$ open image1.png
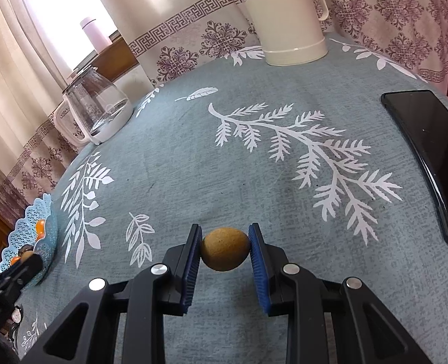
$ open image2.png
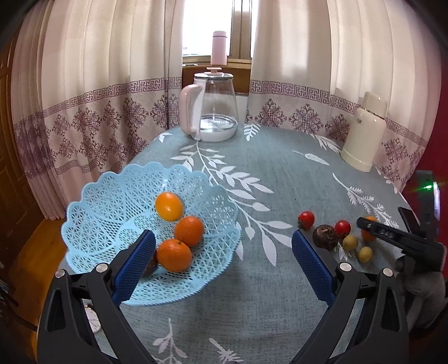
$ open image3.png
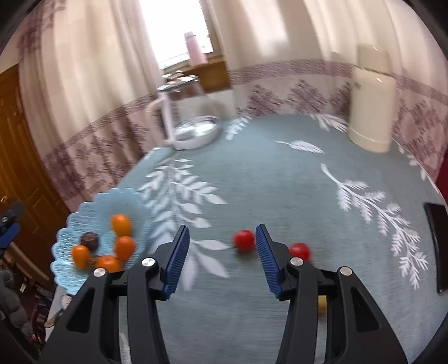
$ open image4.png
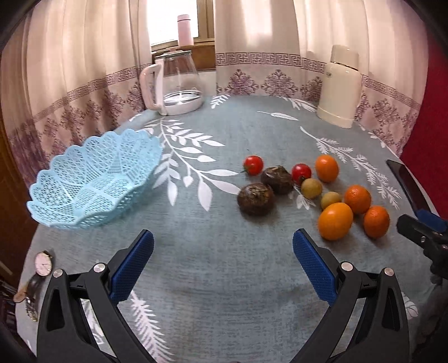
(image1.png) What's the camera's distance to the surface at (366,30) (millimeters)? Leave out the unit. 410
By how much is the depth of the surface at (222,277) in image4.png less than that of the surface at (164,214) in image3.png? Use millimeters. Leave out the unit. 152
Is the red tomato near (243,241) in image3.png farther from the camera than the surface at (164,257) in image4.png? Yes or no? yes
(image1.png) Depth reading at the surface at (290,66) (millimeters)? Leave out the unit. 294
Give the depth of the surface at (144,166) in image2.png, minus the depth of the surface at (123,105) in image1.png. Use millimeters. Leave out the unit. -232
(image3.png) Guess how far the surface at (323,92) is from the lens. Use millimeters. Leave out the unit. 430
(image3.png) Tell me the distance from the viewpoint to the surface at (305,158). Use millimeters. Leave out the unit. 308
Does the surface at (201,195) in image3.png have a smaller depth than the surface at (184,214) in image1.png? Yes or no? no
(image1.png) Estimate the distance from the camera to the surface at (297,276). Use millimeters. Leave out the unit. 73
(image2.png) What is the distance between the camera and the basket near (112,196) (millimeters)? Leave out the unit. 223
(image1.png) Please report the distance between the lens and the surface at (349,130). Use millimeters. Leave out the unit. 162
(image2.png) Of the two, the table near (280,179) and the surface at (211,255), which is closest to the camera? surface at (211,255)
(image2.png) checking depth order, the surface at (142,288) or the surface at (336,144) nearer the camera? surface at (142,288)
